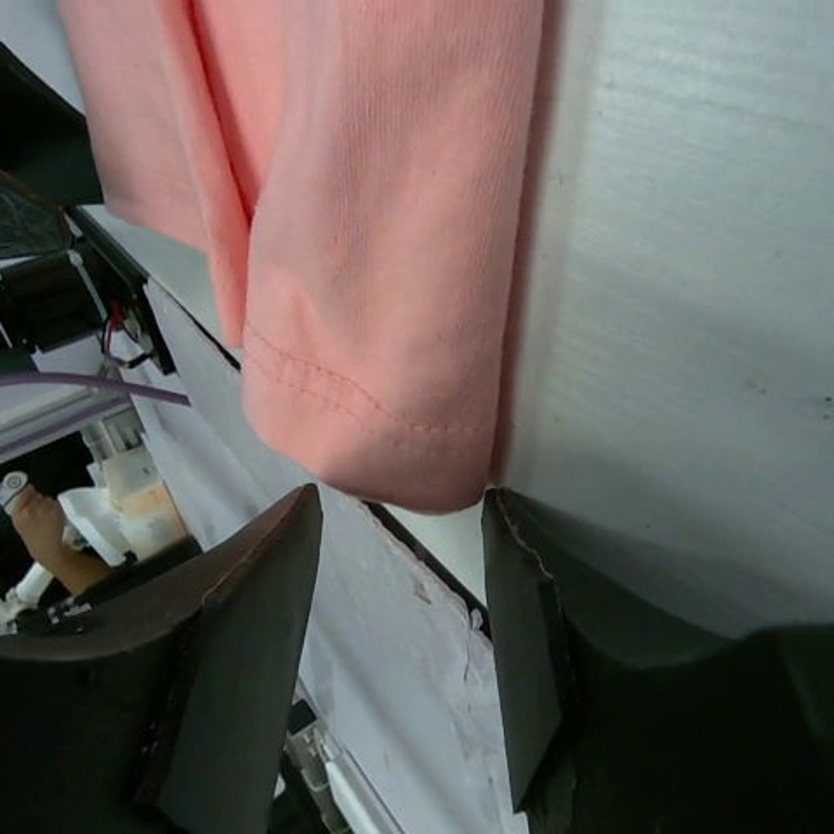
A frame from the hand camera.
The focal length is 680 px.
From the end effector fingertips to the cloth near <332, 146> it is 76mm.
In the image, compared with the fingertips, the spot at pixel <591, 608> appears lower.
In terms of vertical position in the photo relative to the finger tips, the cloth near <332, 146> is further up.
